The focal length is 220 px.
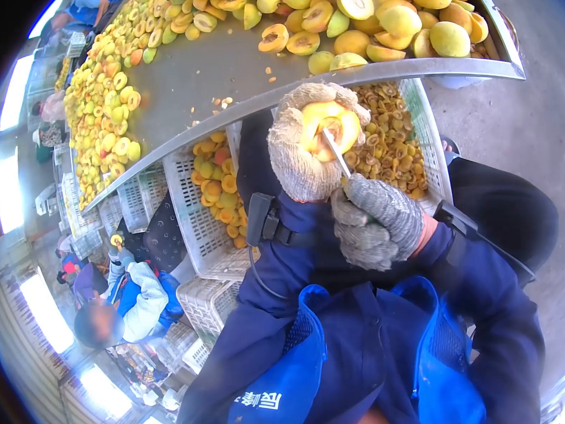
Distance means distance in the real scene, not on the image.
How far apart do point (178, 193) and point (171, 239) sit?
0.271 metres

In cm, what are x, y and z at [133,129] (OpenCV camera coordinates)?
(-55.6, -29.8, 62.2)

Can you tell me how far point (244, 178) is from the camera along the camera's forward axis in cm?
49.7

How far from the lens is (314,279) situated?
0.361 m

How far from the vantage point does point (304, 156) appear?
8.43 inches

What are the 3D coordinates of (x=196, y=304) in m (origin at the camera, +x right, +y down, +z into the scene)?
(-0.372, 0.381, 0.819)

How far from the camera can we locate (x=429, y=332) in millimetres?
158

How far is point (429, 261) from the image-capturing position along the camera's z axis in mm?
227

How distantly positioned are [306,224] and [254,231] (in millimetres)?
71

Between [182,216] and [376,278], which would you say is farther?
[182,216]

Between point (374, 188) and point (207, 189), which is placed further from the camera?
point (207, 189)

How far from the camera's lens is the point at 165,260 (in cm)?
90.9

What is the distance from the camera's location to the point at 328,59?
284mm

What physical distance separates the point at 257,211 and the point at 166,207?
75.8cm

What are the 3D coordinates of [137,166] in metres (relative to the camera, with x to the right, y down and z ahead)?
(-0.436, -0.135, 0.541)

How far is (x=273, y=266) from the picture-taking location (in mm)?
304

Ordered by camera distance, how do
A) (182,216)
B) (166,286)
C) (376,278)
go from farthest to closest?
(166,286), (182,216), (376,278)

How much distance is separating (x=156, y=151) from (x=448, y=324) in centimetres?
67.2

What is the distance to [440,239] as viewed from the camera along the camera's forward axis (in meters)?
0.214

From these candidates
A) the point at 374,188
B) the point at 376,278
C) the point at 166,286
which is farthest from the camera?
the point at 166,286

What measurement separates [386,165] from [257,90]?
426 mm

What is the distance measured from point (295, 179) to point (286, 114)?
6.6cm
